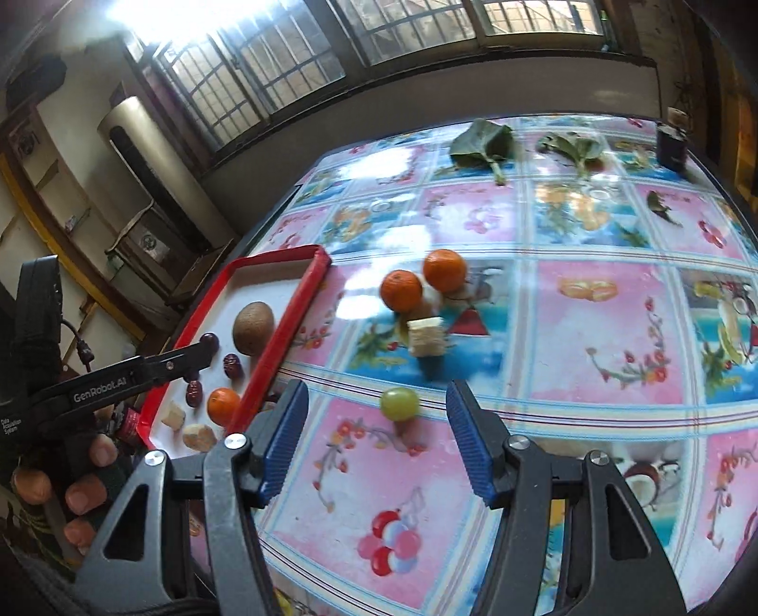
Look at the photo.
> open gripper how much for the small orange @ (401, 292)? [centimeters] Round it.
3
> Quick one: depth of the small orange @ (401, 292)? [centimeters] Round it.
23
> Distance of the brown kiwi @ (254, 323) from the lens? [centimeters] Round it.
27
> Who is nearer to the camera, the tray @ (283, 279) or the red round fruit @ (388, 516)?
red round fruit
